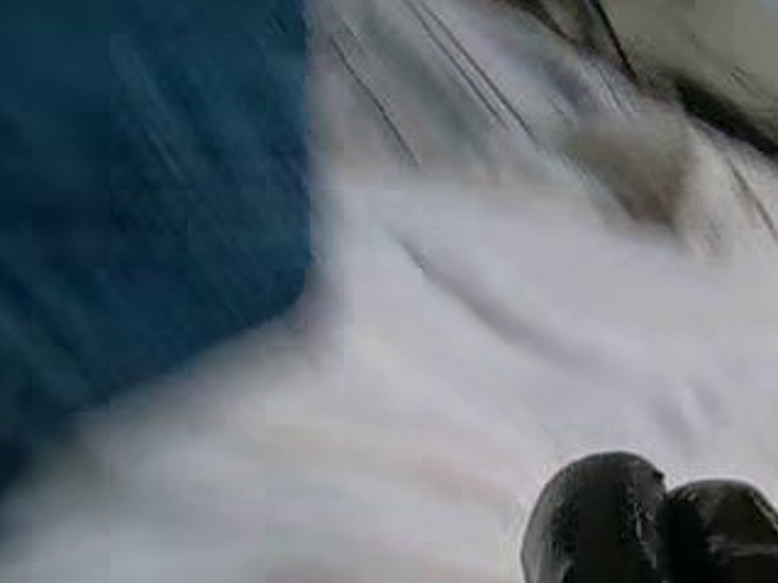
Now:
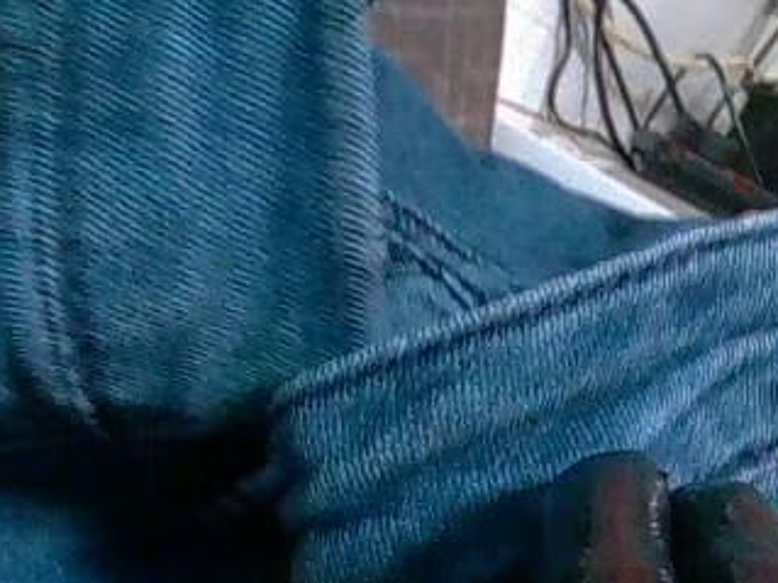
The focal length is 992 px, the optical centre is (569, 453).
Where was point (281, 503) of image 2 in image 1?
out of view
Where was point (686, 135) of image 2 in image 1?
out of view
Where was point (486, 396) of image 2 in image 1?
out of view
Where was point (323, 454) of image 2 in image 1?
out of view
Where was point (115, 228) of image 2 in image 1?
out of view
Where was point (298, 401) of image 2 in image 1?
out of view
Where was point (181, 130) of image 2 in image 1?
out of view
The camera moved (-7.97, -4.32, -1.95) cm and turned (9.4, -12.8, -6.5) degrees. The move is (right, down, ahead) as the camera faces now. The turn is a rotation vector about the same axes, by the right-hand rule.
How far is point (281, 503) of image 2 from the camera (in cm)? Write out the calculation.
Match in image 1: out of view, so can't triangulate
Depth by eye ≈ 11.3 cm
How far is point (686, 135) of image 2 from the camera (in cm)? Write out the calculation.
Match in image 1: out of view, so can't triangulate
Depth by eye ≈ 75.9 cm
